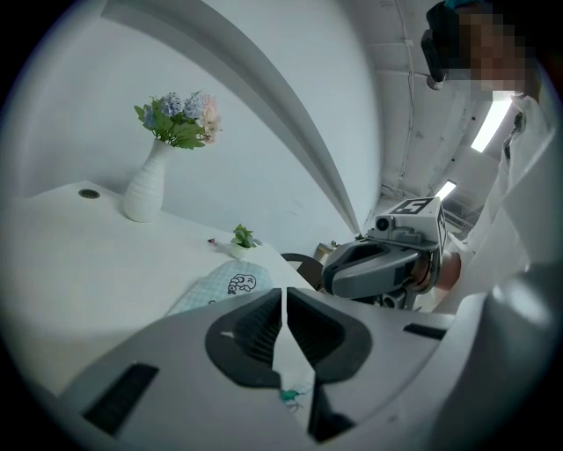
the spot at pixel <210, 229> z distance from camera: 0.45 metres
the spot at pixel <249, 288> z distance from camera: 0.18 metres
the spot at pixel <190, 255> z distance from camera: 0.26 metres
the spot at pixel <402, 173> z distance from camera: 2.40 metres
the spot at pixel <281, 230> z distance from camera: 1.13 metres
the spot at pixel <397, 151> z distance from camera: 2.01 metres
